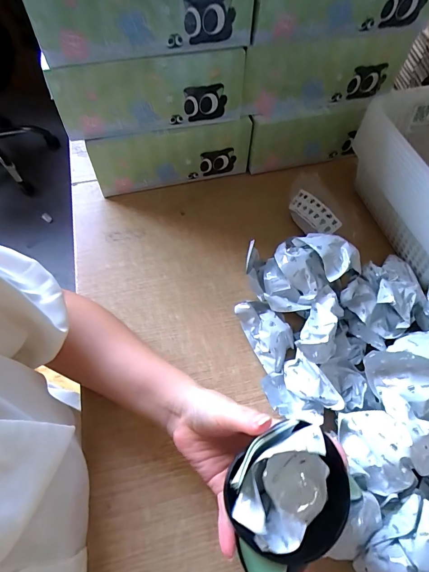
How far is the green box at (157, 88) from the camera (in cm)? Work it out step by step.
Edge pixels: (55, 105), (243, 79)
Physical size ≈ 25.9 cm
Size in pixels = √((243 − 55)² + (105 − 79)²) = 190 px
Focal length ≈ 340 px
Depth = focal length × physical size ÷ size in pixels = 340 × 25.9 ÷ 190 = 46.3 cm
